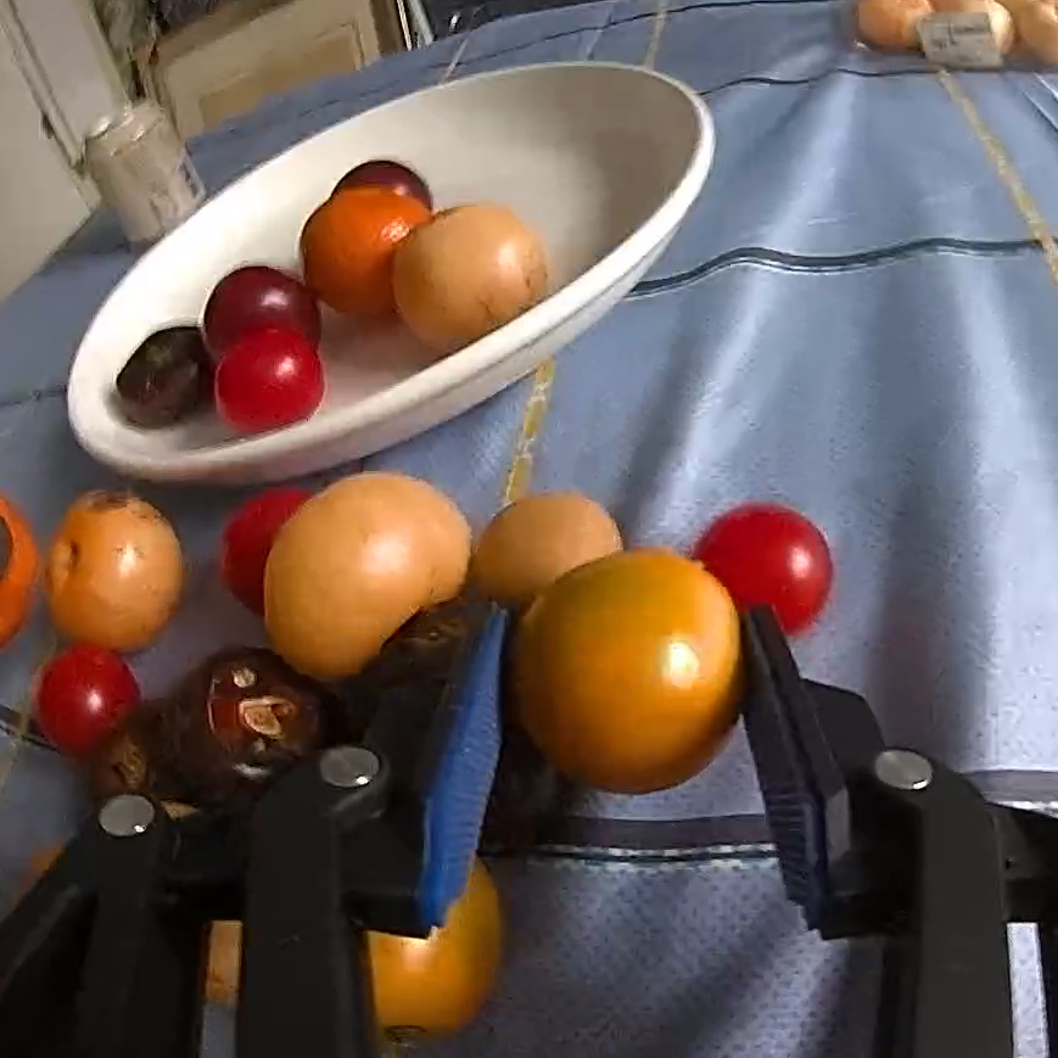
Question: Which of the orange at (x=352, y=238) or the glossy yellow-orange fruit at (x=630, y=650) survives longer if the picture is cropped upward from its bottom?
Answer: the orange

Question: With y measured upward from the image's bottom edge, which of the orange at (x=352, y=238) or the glossy yellow-orange fruit at (x=630, y=650) comes first when sorting by y ascending?
Answer: the glossy yellow-orange fruit

Question: Is the orange at (x=352, y=238) closer to the image's right edge than to its left edge?
Answer: no

Question: If the image were flipped so that left becomes right, which side of the glossy yellow-orange fruit at (x=630, y=650) would the orange at (x=352, y=238) be on, left or right?
Answer: right

